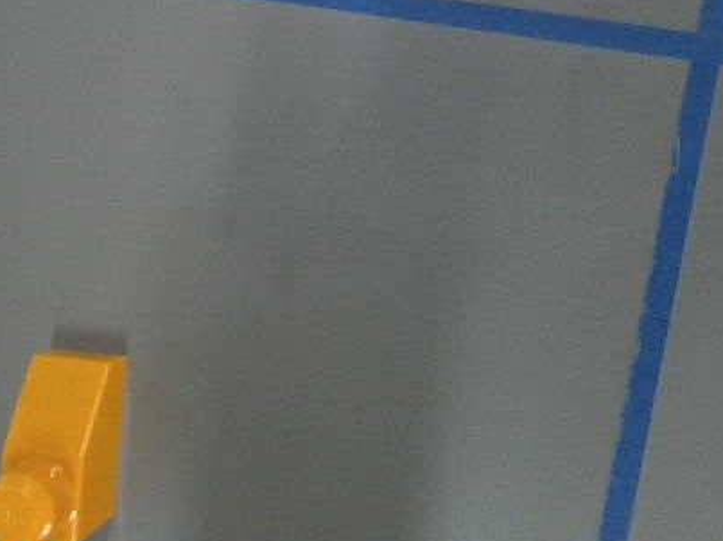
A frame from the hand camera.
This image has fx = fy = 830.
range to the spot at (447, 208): 31 centimetres
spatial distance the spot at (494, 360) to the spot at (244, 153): 12 centimetres
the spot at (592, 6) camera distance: 31 centimetres
